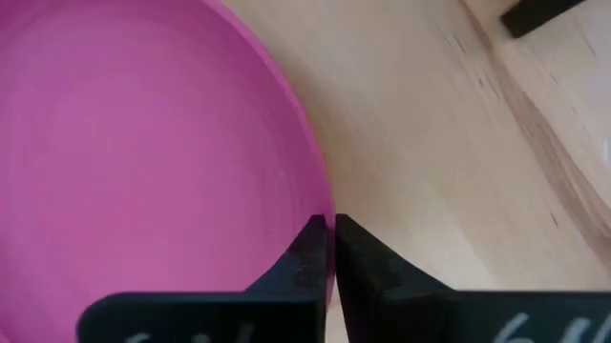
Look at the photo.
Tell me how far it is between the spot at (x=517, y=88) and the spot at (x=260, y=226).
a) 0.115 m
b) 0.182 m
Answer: a
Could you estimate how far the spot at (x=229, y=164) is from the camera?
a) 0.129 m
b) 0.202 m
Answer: a
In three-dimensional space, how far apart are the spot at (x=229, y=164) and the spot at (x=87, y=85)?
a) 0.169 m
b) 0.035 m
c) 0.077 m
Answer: c
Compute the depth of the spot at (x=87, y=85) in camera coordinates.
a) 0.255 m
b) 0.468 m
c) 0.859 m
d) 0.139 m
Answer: d
